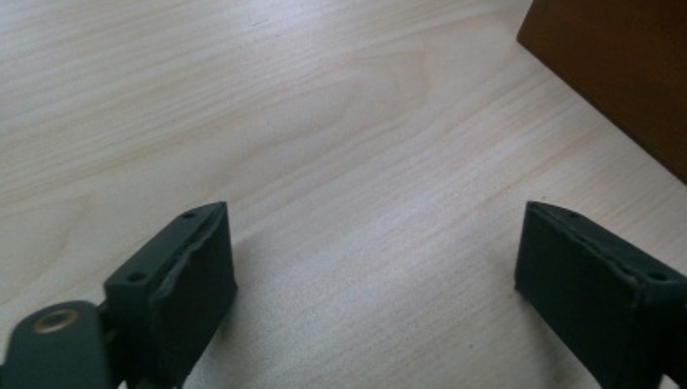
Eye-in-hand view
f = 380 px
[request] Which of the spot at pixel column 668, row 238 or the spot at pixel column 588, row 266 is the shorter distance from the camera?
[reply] spot at pixel column 588, row 266
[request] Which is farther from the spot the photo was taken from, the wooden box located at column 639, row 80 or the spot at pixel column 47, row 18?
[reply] spot at pixel column 47, row 18
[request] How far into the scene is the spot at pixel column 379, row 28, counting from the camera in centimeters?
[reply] 15.7
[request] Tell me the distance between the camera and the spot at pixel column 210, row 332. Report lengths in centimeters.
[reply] 7.8
